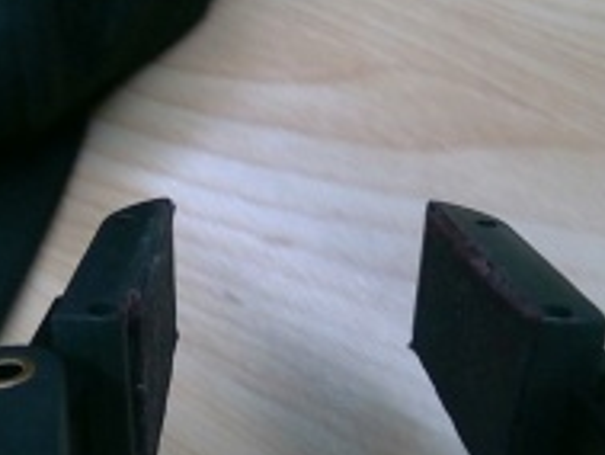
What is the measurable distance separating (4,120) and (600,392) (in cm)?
12.1

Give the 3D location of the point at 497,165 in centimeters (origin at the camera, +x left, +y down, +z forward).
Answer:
(-4.4, -1.4, 16.1)

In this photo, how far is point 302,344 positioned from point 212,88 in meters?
0.072

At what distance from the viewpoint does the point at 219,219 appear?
0.513 feet

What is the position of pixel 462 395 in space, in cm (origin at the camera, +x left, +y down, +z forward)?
(-2.1, 2.2, 9.2)

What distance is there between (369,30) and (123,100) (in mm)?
66

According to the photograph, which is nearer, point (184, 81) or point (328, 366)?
point (328, 366)

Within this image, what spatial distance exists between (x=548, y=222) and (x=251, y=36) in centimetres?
8.8

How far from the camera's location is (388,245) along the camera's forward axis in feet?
0.499

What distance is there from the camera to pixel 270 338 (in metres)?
0.142

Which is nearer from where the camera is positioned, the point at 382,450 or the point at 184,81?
the point at 382,450

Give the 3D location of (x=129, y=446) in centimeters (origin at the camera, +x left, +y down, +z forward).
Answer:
(1.9, 2.4, 7.4)

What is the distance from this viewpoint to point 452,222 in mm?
99

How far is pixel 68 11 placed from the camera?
14.5cm

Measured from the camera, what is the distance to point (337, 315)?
144 millimetres

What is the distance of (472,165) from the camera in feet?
0.530

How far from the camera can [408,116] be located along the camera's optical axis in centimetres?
16.9

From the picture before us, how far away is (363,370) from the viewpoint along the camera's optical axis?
13.9cm

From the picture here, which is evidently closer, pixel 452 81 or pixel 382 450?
pixel 382 450

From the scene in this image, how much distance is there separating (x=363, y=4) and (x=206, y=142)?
59 mm
